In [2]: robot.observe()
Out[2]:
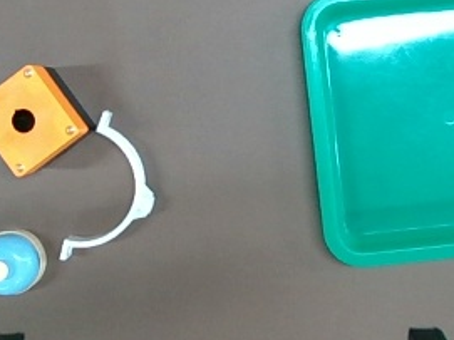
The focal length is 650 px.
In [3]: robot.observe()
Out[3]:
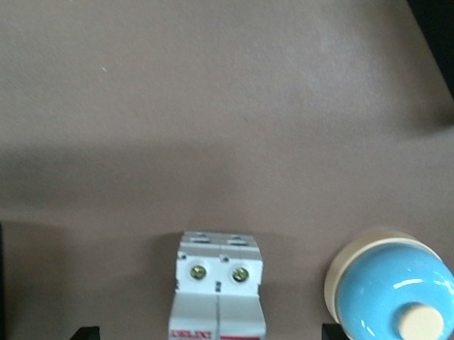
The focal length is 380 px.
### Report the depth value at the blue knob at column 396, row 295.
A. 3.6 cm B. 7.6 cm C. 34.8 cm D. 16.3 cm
D

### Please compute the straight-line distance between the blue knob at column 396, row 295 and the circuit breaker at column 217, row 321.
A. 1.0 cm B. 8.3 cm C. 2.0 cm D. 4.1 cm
B

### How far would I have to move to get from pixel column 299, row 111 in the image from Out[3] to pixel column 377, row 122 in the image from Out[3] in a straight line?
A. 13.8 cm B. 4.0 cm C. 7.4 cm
B

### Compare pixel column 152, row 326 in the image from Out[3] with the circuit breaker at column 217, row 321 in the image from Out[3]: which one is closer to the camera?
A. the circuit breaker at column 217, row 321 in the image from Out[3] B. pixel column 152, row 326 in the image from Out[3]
A

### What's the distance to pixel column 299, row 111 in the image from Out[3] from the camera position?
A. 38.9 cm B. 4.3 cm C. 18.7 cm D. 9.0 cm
C

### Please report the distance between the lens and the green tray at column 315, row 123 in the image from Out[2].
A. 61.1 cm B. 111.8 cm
A

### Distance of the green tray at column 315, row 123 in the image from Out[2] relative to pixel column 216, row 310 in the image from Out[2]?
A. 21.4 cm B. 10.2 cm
A

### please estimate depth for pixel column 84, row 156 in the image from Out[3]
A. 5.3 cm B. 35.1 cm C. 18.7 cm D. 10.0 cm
C

